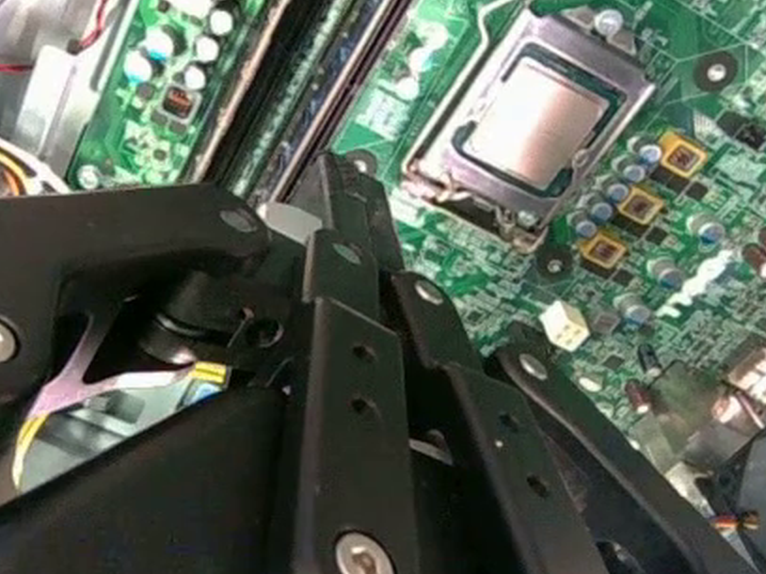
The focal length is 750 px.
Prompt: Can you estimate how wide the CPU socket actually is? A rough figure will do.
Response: 65 mm

